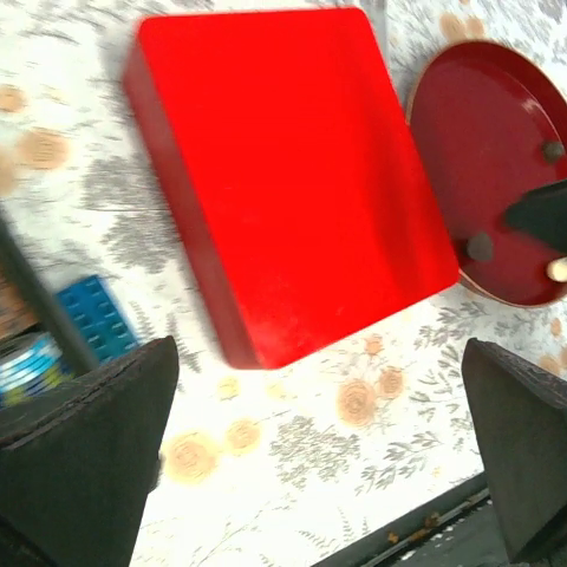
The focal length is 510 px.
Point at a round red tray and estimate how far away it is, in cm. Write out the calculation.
Location: (487, 142)
Edges: (465, 40), (555, 300)
Size in pixels = √((555 − 465)² + (300 − 40)²) = 275 px
Real size ≈ 30.5 cm
Distance from the camera = focal length × real size / size in pixels = 510 × 30.5 / 275 = 56.6 cm
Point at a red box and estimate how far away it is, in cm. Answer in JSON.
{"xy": [298, 165], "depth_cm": 36.7}
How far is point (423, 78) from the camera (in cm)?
53.0
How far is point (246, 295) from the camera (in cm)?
33.3
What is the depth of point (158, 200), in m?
0.381
